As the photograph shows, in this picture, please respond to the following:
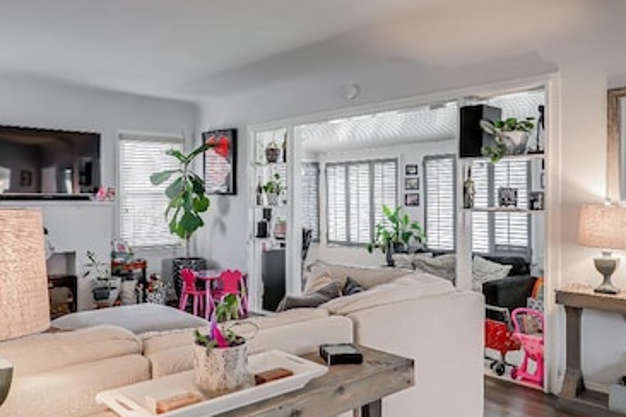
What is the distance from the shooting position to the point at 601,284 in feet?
12.3

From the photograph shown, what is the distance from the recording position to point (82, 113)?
18.8 ft

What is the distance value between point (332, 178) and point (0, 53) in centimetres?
596

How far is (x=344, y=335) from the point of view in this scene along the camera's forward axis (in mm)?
2314

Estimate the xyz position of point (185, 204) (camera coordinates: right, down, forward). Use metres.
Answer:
(-1.39, -0.05, 5.94)

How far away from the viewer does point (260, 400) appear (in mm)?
1632

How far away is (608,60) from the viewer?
371 cm

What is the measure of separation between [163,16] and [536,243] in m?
5.26

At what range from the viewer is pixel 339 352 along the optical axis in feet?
6.64

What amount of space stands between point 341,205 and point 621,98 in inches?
229

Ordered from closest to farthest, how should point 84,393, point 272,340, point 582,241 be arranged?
point 84,393 → point 272,340 → point 582,241

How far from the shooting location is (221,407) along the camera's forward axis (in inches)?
60.3

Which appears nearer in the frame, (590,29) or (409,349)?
(409,349)

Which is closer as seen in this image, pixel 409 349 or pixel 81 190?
pixel 409 349

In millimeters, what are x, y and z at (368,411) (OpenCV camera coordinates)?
(193, 742, 2154)

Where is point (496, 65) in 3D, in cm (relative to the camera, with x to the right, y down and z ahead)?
(131, -104, 418)

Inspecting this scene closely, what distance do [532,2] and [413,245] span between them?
4921 millimetres

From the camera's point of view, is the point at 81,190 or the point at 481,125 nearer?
the point at 481,125

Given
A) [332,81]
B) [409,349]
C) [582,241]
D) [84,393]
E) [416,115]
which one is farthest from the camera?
[416,115]

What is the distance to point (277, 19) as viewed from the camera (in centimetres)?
367

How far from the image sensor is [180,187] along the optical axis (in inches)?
236

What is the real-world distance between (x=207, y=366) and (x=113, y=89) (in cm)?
488

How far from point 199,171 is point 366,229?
322 cm
